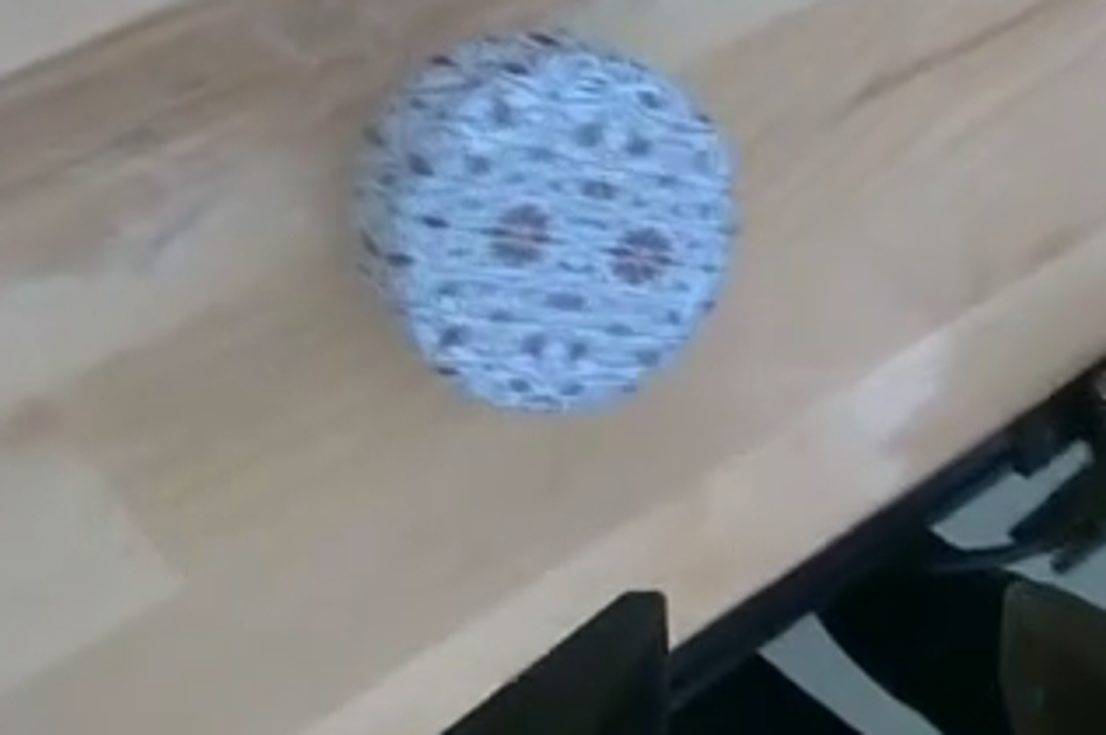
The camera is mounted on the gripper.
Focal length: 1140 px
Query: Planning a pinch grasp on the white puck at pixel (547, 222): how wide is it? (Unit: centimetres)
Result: 6.0 centimetres
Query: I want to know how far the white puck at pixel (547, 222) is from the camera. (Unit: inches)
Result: 6.9 inches
